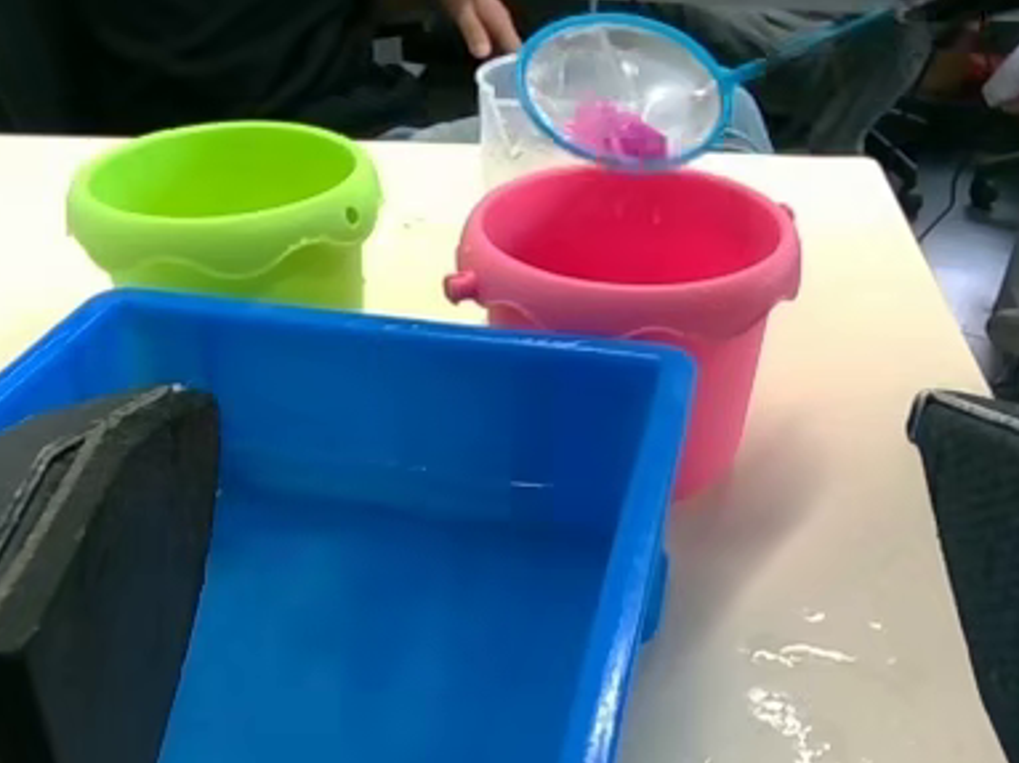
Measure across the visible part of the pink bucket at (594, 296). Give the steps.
Real span ≈ 10.4 cm
Edges: (461, 246), (757, 358)
Apparent span = √((757 − 461)² + (358 − 246)²) = 316 px
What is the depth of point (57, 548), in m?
0.063
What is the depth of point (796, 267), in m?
0.336
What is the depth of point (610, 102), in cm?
40.4
